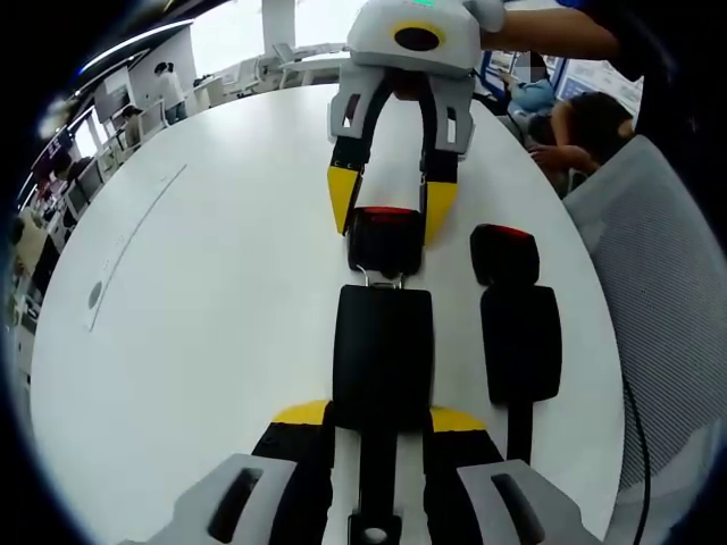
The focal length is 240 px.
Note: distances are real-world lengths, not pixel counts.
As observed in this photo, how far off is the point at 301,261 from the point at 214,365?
9.9 cm

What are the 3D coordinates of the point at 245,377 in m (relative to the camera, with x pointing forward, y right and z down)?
(0.130, -0.082, 0.056)

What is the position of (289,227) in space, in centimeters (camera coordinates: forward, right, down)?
(18.8, -7.2, -5.2)

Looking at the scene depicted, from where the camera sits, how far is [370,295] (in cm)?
12.5

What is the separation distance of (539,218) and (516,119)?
1016 mm

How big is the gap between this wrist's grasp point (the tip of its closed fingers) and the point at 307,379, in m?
0.047

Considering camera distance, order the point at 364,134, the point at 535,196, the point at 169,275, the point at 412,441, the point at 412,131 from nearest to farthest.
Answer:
the point at 412,441, the point at 364,134, the point at 169,275, the point at 535,196, the point at 412,131

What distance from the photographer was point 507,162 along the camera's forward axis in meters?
0.269

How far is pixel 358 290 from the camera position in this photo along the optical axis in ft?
0.415

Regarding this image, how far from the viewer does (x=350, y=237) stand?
16.3 centimetres

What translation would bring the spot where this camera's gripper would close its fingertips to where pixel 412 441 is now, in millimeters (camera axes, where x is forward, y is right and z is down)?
(1, 18, 28)

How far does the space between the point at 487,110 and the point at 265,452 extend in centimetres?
66.1

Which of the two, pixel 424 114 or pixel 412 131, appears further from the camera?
pixel 412 131

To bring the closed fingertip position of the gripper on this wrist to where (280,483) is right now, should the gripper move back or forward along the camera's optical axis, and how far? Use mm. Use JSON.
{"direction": "back", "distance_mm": 68}

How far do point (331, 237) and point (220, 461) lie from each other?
183mm

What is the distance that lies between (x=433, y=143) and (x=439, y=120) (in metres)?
0.019

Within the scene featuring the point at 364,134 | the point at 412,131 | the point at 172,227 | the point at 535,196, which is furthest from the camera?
the point at 412,131

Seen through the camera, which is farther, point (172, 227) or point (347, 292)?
point (172, 227)

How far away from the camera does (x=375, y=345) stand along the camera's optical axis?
0.114 metres

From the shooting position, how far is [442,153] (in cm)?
14.2

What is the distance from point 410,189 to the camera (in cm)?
21.7

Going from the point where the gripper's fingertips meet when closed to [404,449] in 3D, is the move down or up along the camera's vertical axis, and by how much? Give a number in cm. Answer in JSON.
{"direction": "down", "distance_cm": 3.2}

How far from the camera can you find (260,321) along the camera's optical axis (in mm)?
148

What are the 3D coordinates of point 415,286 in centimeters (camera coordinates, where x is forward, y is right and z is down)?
(16.5, 2.8, -0.2)

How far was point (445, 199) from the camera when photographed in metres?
0.154

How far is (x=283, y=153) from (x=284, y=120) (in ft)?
0.448

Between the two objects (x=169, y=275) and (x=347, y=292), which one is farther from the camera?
(x=169, y=275)
